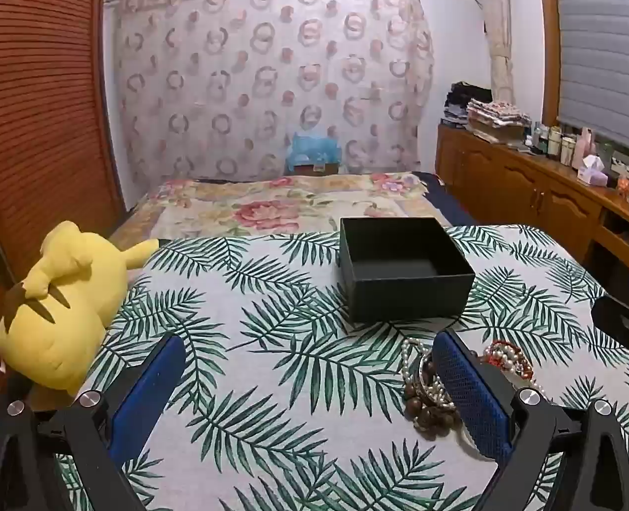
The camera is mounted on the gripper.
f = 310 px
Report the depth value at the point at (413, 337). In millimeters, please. 286 millimeters
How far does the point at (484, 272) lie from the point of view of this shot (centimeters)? 36.9 centimeters
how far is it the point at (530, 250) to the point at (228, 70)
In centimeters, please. 203.2 centimeters
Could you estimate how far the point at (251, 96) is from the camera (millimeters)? 1855 millimeters
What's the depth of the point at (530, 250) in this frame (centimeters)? 41.1 centimeters
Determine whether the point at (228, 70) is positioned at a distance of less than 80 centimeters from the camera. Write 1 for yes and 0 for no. 0
